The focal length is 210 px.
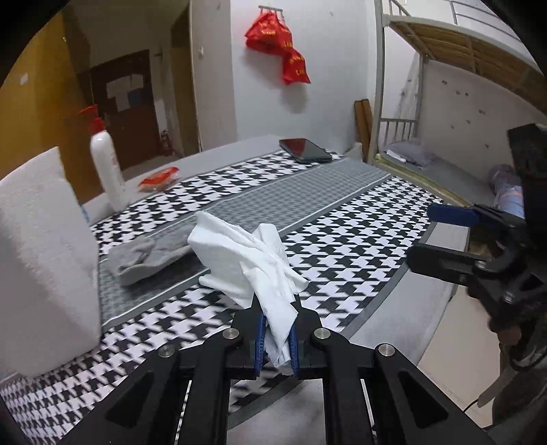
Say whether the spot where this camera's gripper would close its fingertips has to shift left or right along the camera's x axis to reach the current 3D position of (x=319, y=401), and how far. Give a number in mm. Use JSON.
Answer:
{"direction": "right", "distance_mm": 29}

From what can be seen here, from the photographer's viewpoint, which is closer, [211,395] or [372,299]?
[211,395]

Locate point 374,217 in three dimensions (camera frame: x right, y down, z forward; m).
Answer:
(0.133, -0.028, 0.259)

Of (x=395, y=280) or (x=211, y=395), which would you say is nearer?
(x=211, y=395)

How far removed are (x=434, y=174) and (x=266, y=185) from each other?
4.360 ft

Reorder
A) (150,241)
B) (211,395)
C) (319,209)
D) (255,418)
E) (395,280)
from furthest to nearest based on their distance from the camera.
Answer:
1. (319,209)
2. (150,241)
3. (395,280)
4. (255,418)
5. (211,395)

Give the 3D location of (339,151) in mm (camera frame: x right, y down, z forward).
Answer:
(677, -909, 1992)

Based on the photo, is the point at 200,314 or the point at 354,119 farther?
the point at 354,119

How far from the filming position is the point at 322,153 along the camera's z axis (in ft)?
1.39

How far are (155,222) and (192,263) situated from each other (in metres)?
0.12

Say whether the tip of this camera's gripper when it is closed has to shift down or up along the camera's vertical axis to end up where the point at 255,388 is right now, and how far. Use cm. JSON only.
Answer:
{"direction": "down", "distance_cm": 6.6}

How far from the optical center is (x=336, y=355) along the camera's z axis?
65mm

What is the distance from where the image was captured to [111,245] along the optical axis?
0.756 feet

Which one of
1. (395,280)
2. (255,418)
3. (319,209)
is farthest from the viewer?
(319,209)

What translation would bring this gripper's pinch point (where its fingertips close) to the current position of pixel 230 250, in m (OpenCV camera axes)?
(-0.028, -0.027, 0.001)

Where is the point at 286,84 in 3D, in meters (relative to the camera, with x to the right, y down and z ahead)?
(0.079, -1.086, 1.193)

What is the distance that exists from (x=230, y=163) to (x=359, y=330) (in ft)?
1.27

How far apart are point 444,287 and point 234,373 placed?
0.712ft

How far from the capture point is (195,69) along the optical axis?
52.43 inches

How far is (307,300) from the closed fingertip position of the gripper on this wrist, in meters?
0.05

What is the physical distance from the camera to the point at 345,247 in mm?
217

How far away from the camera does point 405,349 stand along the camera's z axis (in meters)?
0.13

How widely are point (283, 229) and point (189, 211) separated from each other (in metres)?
0.14

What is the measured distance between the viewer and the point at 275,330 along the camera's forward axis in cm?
8.9

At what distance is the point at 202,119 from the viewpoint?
1.63m

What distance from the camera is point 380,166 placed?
1.24m

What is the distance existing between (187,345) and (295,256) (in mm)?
131
